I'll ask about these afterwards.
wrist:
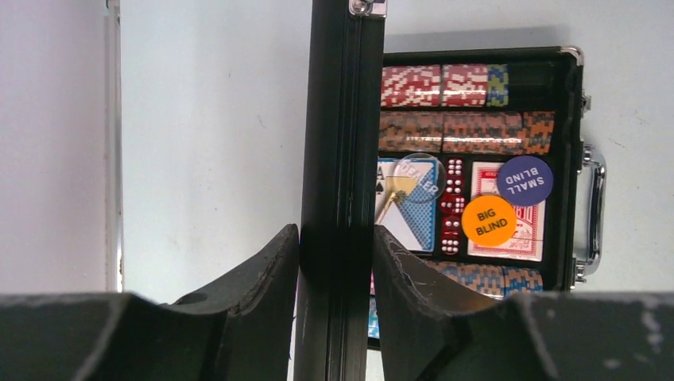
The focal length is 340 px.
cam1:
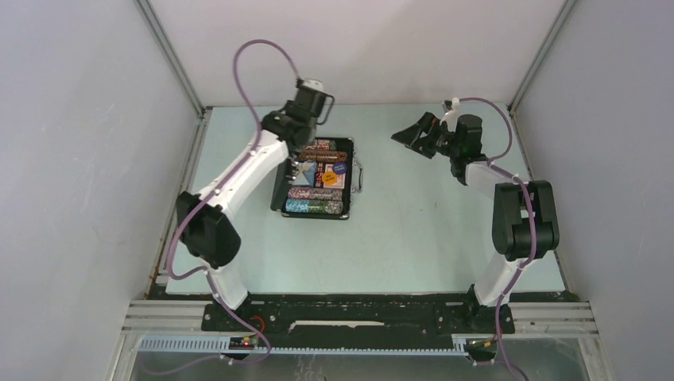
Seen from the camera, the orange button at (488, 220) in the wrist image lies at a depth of 12.7 in.
